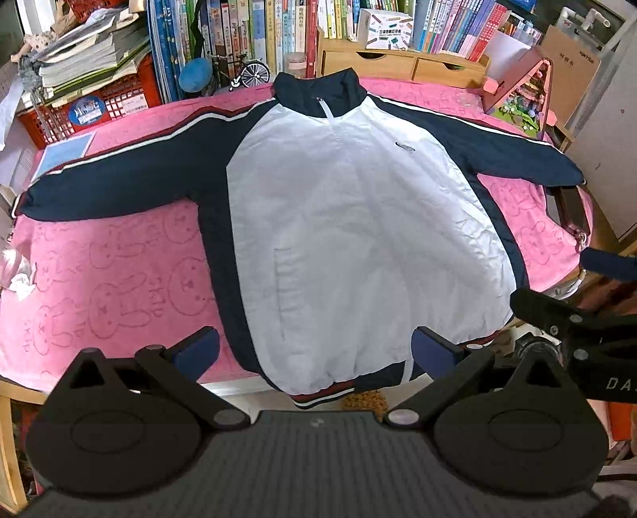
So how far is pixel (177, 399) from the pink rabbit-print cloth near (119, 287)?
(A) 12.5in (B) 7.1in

A

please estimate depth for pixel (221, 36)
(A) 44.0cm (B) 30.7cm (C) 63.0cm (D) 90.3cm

A

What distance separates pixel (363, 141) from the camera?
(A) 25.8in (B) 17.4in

B

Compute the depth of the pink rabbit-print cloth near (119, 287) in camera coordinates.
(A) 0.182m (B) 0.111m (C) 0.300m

C

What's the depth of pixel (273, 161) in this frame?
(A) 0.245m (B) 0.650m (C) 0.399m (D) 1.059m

C

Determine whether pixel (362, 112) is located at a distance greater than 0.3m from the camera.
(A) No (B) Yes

B

